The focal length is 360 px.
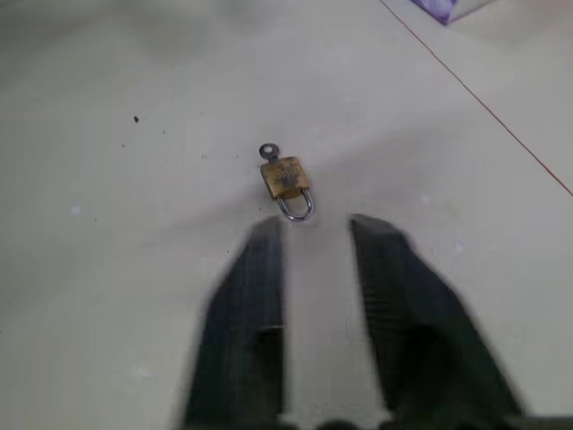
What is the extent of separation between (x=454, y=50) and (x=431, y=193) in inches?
5.52

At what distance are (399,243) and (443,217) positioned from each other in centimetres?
14.9

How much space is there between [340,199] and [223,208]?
0.068 metres

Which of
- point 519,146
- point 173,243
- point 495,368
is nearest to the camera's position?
point 495,368

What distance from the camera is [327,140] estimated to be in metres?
0.232

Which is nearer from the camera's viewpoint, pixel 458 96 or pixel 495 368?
pixel 495 368

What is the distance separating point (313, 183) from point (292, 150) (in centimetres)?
2.7

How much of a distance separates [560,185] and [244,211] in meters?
0.204

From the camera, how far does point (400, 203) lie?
0.701 feet

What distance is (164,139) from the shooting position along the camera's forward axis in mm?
219

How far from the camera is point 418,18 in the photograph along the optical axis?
0.971 feet

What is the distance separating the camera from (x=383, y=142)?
0.235 metres

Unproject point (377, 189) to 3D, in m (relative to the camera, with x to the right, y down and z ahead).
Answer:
(0.055, -0.015, 0.217)

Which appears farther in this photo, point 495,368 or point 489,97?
point 489,97

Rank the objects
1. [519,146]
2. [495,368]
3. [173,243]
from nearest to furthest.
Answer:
[495,368], [173,243], [519,146]

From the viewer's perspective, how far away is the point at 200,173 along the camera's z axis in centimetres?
21.1

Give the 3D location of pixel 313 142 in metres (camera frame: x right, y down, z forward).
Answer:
(0.017, -0.046, 0.229)

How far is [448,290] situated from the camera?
0.070m

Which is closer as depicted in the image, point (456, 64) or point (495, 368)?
point (495, 368)

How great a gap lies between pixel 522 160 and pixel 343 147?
0.121m

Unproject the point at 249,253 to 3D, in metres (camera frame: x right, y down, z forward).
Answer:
(-0.008, 0.008, 0.079)

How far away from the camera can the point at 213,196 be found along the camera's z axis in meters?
0.204

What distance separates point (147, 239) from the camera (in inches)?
7.41
